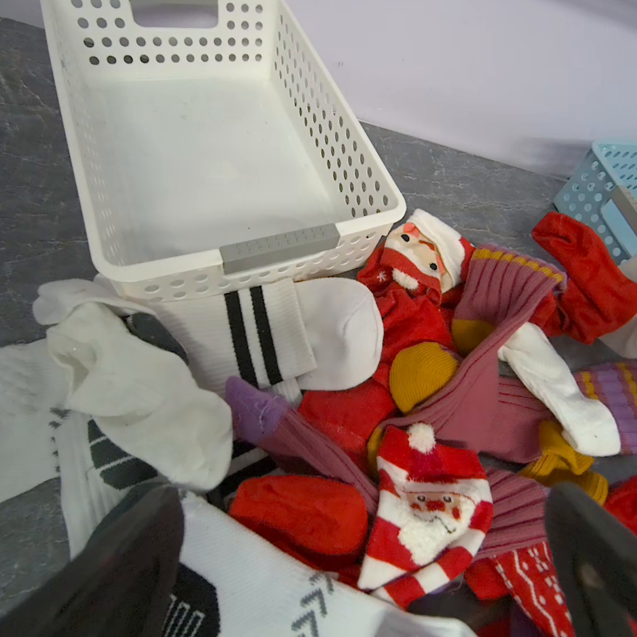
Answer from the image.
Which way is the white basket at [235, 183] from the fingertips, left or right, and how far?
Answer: Close to 11.4 centimetres to the left.
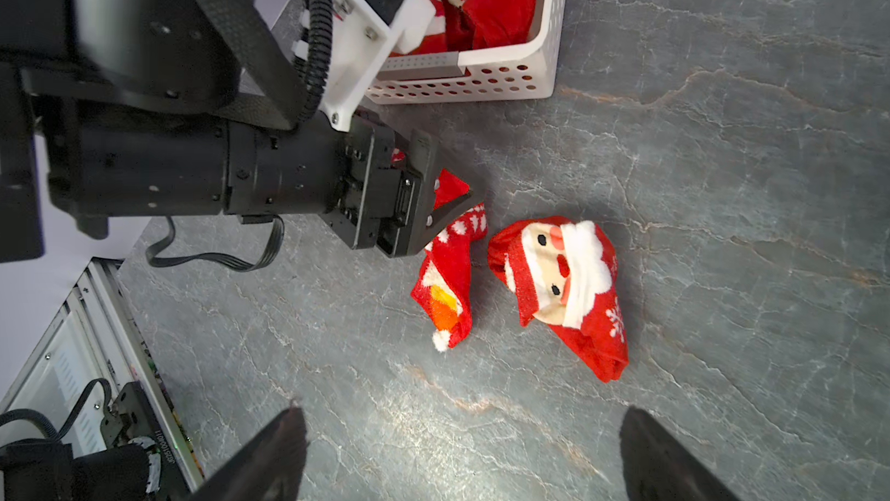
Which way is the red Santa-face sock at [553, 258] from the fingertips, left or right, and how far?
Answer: Close to 6.6 centimetres to the right.
